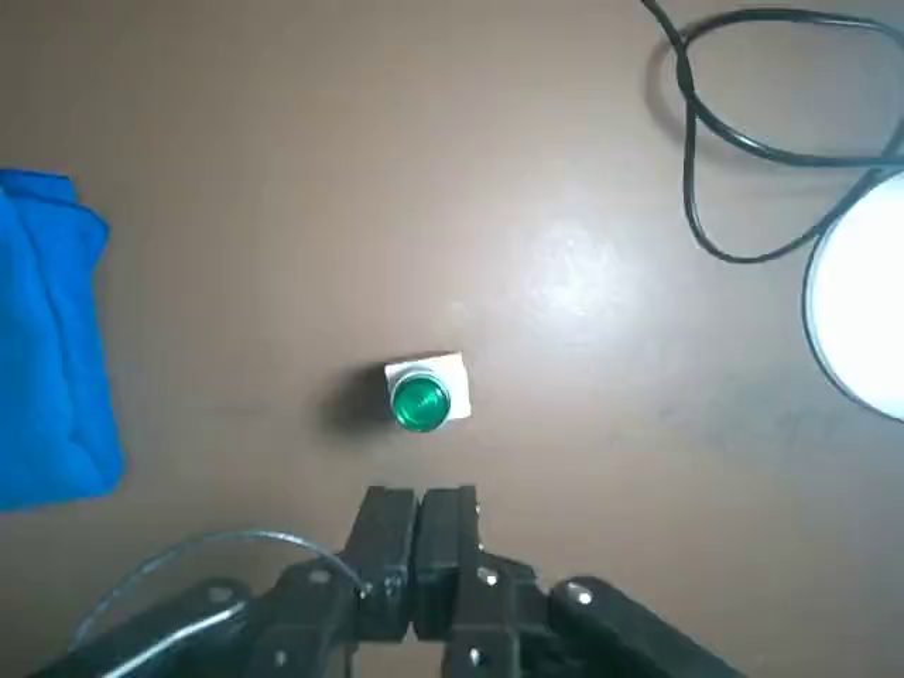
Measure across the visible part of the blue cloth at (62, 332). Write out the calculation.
Real size ≈ 17.5 cm
Edges: (62, 175), (62, 502)
Apparent size = 502 - 175 = 327 px
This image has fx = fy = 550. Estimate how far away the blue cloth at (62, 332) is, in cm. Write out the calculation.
Distance from the camera = focal length × real size / apparent size = 550 × 17.5 / 327 = 29.4 cm
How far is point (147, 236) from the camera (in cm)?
29.9
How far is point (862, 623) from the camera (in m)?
0.313
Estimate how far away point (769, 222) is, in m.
0.294
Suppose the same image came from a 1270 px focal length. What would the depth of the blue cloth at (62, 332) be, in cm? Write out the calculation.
Distance from the camera = focal length × real size / apparent size = 1270 × 17.5 / 327 = 68.0 cm
